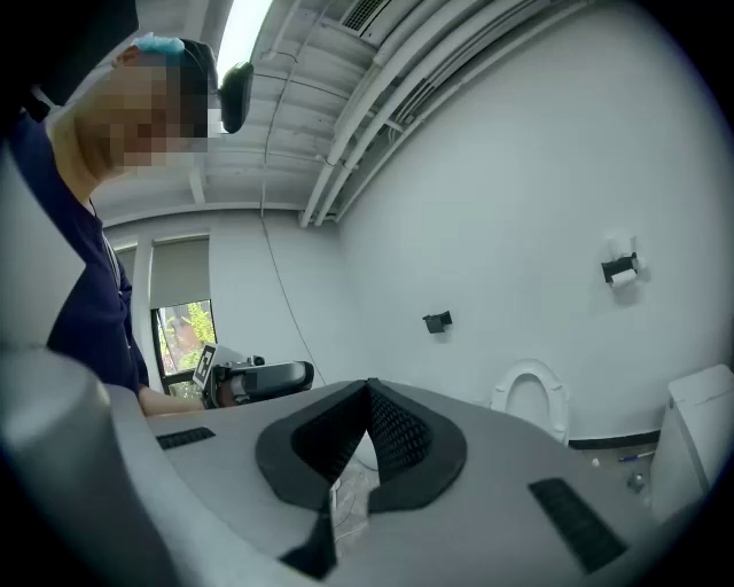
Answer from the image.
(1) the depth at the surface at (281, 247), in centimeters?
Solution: 180.2 centimeters from the camera.
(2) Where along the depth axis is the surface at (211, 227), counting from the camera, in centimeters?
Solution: 143.4 centimeters from the camera.
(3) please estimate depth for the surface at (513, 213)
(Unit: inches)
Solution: Estimated at 28.3 inches.
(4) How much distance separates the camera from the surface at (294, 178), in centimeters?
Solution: I'd say 160.1 centimeters.
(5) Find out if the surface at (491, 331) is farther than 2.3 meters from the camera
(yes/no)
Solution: no
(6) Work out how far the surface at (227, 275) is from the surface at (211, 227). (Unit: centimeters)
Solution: That's roughly 63.0 centimeters.
